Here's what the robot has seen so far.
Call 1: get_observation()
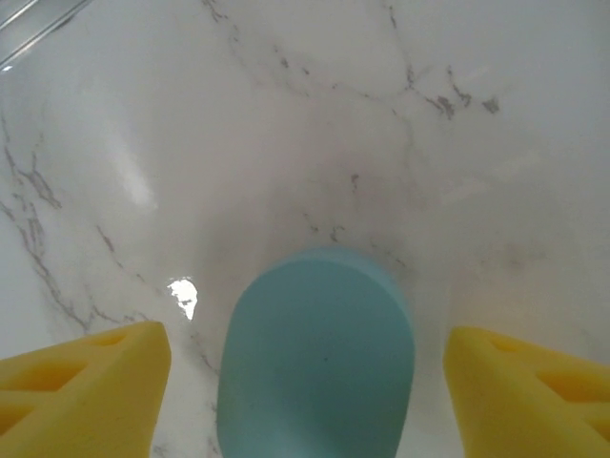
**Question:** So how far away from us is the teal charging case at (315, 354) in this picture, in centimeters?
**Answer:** Depth: 6.8 centimeters.

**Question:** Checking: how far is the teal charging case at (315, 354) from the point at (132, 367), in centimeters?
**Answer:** approx 4.0 centimeters

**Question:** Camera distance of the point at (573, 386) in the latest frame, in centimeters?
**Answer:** Estimated at 6.4 centimeters.

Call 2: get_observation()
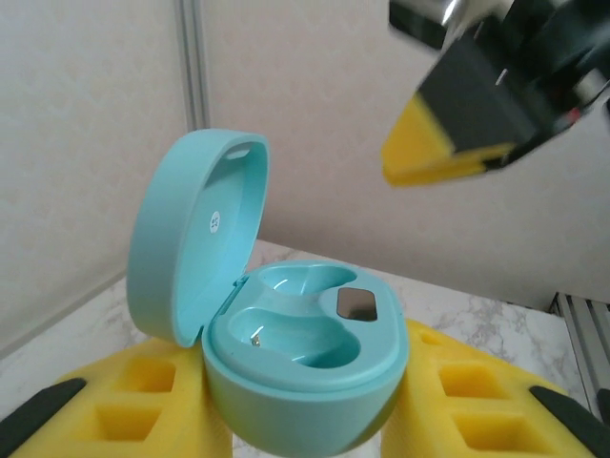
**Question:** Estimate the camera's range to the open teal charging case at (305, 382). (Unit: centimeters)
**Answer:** 5.7 centimeters, roughly.

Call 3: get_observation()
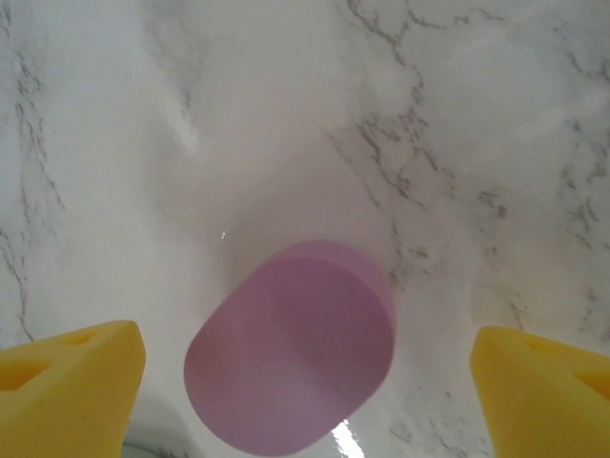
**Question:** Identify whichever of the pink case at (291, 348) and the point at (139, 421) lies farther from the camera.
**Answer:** That's the point at (139, 421).

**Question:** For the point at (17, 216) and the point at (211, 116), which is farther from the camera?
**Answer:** The point at (17, 216), by depth.

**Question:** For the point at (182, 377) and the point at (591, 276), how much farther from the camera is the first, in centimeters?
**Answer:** Around 3.5 centimeters, I think.

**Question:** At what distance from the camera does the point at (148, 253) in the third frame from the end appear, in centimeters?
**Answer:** 10.7 centimeters or so.

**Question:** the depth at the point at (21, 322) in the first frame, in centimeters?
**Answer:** Depth: 11.9 centimeters.

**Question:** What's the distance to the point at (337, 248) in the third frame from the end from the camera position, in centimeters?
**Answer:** 9.3 centimeters.

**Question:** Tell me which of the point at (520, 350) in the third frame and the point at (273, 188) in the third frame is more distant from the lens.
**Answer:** The point at (273, 188) in the third frame, by depth.

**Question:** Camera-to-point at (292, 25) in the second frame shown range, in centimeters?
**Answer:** It's about 63.4 centimeters away.

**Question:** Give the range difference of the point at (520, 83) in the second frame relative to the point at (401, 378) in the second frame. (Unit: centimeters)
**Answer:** I'd say 10.2 centimeters.

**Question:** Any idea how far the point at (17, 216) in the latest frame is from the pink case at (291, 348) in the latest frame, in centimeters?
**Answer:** The distance is about 11.2 centimeters.

